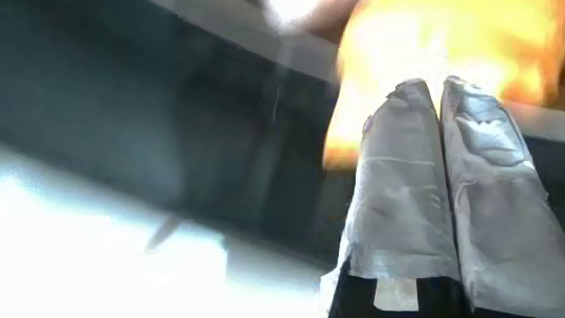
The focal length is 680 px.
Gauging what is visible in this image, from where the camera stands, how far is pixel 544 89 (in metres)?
0.291

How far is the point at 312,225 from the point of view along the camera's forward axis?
0.312m

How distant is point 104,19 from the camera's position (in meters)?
0.310

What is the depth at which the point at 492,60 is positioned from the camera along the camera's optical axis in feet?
0.948

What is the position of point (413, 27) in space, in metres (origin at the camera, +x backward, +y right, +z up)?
(-0.290, 0.057, 0.057)

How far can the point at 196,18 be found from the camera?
1.078 feet

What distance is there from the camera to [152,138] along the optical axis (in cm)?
31.0

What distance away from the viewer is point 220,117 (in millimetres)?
321

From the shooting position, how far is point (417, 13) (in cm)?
29.0

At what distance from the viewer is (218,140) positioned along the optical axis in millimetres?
318
